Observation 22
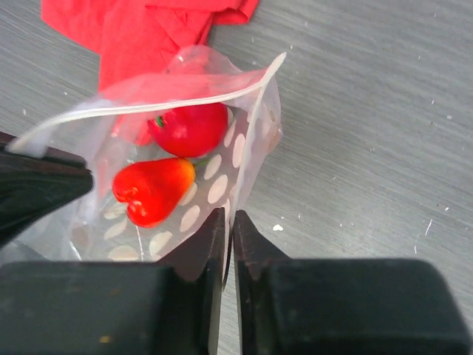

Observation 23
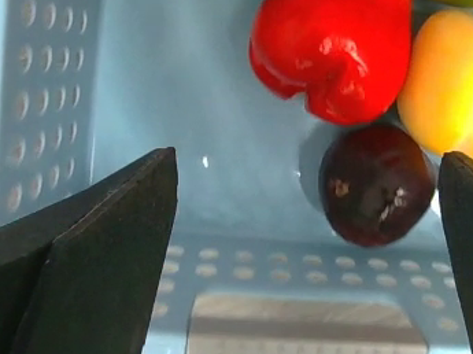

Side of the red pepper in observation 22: left.
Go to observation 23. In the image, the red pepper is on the right.
